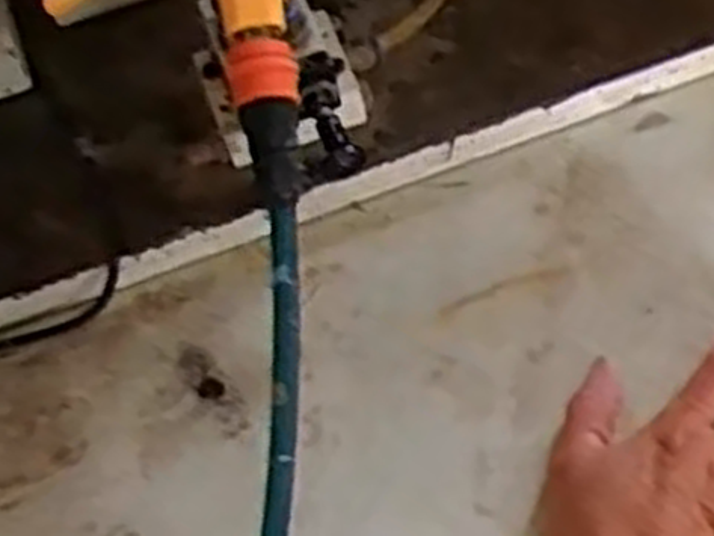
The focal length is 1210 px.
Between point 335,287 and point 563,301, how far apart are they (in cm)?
10.6

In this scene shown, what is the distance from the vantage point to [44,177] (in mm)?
580

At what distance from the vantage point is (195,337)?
1.860 feet

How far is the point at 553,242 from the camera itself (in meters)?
0.568

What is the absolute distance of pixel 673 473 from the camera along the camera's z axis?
0.481m

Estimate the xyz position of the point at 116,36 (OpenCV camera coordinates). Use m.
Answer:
(-0.115, -0.112, 0.592)

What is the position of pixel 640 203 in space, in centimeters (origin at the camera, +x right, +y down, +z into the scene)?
(13.8, -3.1, 57.4)

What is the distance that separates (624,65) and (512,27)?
2.28 inches

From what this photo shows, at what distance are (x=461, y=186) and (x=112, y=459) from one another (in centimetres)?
20.1

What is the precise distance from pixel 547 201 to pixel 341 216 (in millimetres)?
99

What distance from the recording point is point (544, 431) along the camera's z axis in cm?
53.2

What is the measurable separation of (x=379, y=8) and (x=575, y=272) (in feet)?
0.538

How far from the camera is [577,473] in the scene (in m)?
0.498

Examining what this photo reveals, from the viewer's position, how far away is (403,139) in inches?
22.53

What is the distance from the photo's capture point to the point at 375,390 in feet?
1.781

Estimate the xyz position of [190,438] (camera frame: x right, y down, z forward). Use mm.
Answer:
(-71, 74, 546)

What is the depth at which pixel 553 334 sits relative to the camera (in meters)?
0.547
